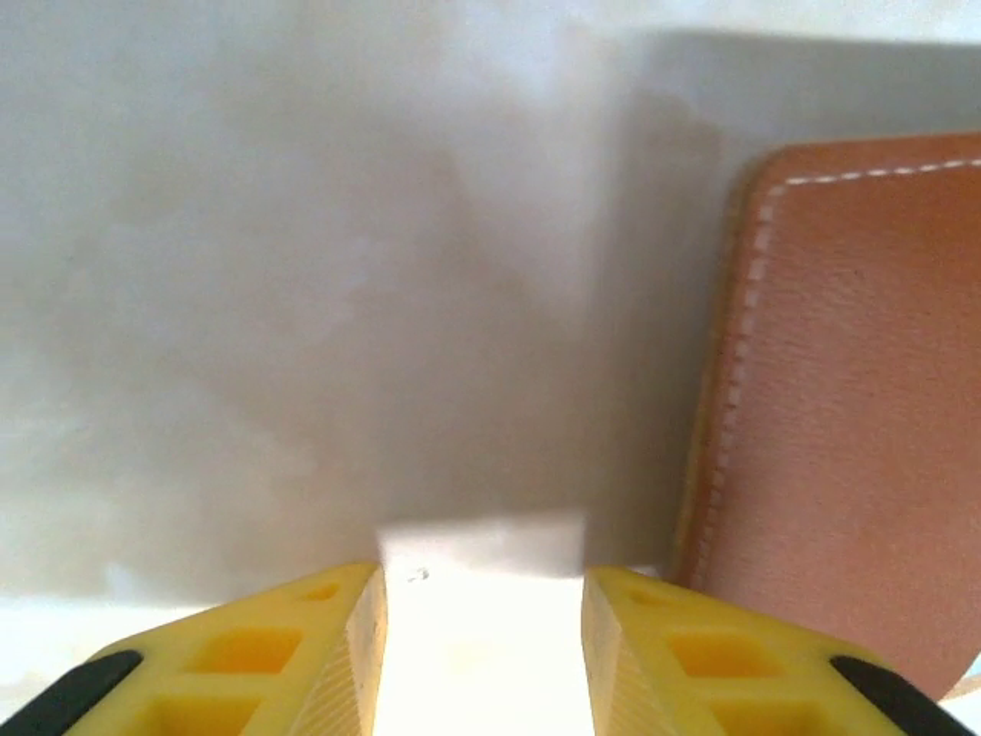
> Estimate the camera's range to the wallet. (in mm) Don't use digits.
ninety-three millimetres
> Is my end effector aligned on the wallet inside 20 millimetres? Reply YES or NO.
NO
